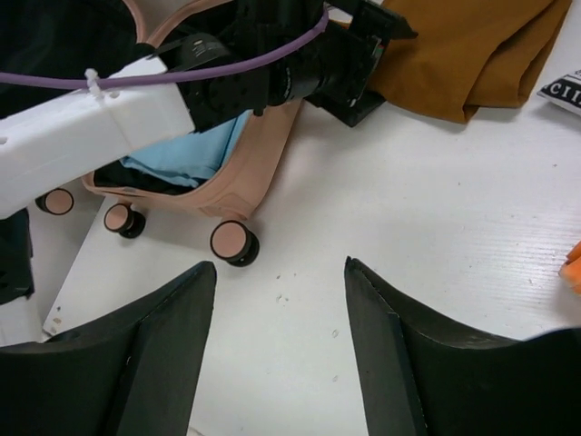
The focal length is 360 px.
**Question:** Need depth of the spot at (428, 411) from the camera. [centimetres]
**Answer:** Approx. 6.3 centimetres.

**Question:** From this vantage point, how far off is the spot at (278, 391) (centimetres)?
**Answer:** Approx. 40.2 centimetres.

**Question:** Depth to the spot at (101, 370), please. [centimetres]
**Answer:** Approx. 6.2 centimetres.

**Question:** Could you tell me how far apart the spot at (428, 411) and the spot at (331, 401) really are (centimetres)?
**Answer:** Approx. 34.1 centimetres.

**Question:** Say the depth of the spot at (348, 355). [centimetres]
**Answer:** Approx. 37.7 centimetres.

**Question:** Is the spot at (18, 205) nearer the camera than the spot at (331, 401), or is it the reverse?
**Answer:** The spot at (18, 205).

